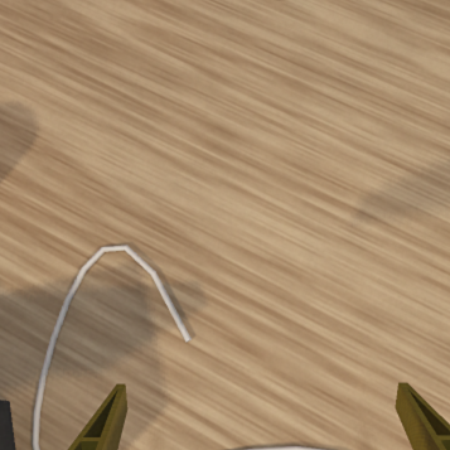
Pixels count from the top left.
The end effector points straight at pixel (x=9, y=207) after shifting 12.3 centimetres to the left and 2.1 centimetres up.
The gripper is lined up with pixel (x=40, y=240) once it moves 10.4 centimetres to the left and 0.7 centimetres up.
To land the fingertips on pixel (x=177, y=35), translate the gripper 3.8 centimetres to the left, 10.4 centimetres up and 19.7 centimetres forward.
